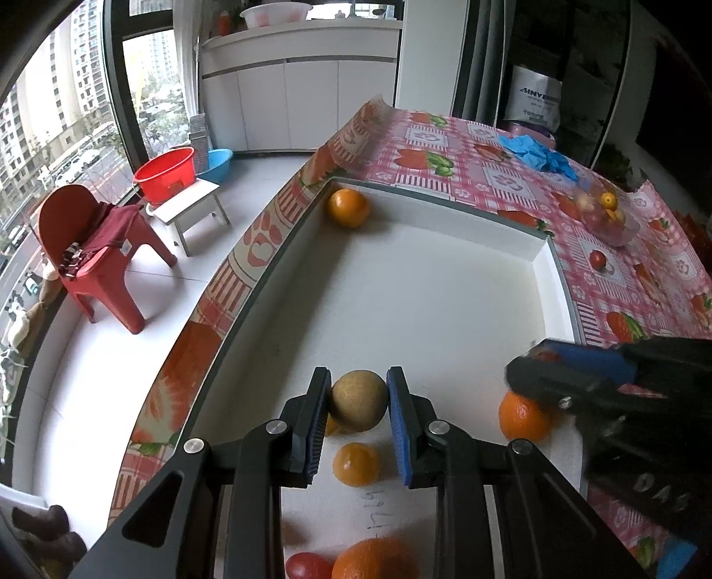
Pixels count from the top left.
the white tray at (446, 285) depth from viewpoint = 20 centimeters
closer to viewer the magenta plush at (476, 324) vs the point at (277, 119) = not in frame
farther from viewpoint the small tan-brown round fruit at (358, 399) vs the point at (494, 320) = the point at (494, 320)
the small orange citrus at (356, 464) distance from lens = 11 centimeters
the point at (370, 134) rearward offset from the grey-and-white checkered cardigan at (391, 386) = not visible
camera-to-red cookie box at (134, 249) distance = can't see any red cookie box
